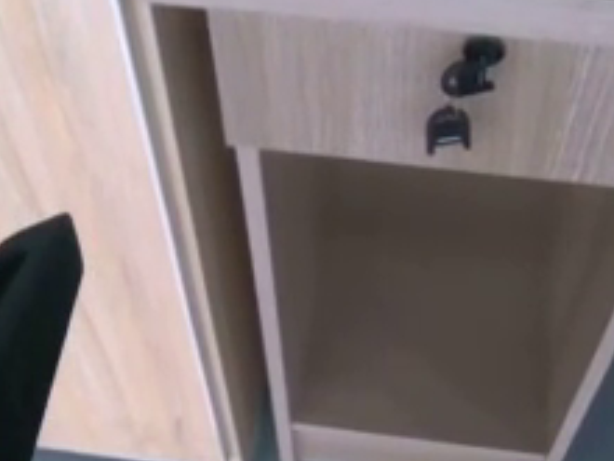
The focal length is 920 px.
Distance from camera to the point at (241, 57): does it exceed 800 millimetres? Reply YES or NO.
NO
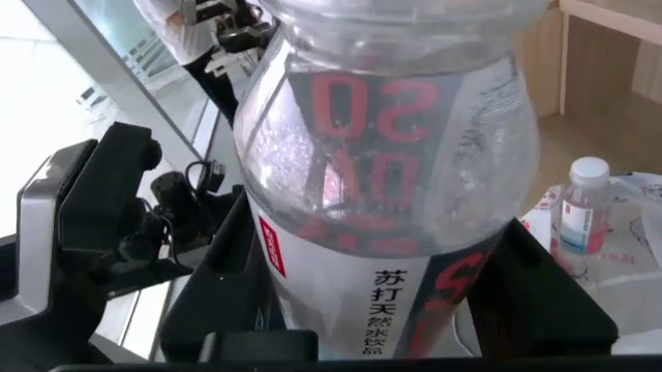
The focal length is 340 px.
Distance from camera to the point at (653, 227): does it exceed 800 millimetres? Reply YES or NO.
NO
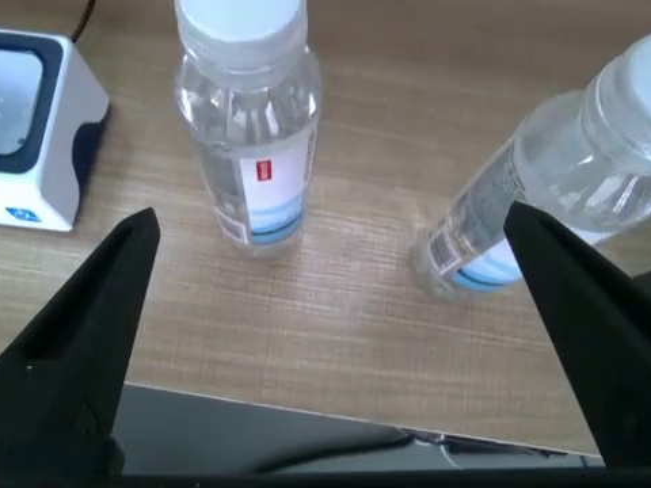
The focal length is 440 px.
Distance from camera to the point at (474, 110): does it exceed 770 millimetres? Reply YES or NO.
NO
